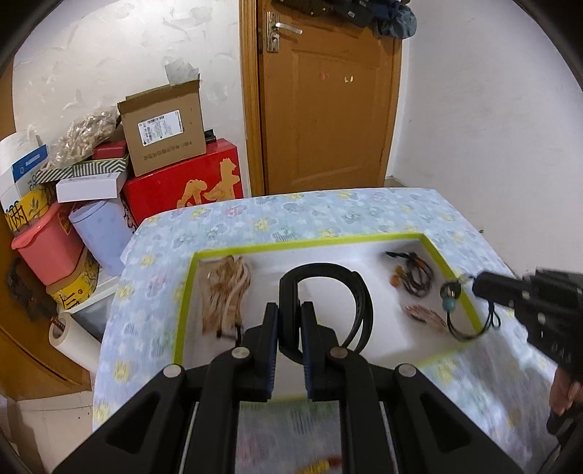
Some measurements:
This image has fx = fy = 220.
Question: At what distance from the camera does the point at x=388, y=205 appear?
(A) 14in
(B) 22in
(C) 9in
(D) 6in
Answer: A

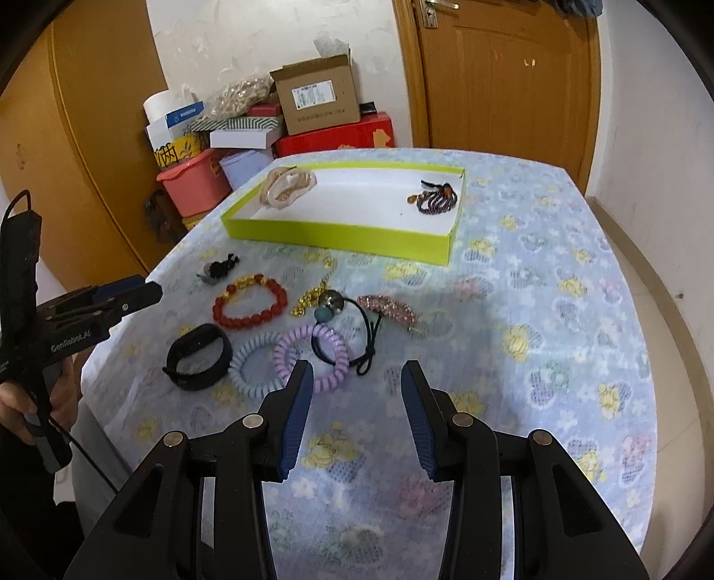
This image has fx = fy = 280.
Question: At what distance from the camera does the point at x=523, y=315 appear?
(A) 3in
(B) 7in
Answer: B

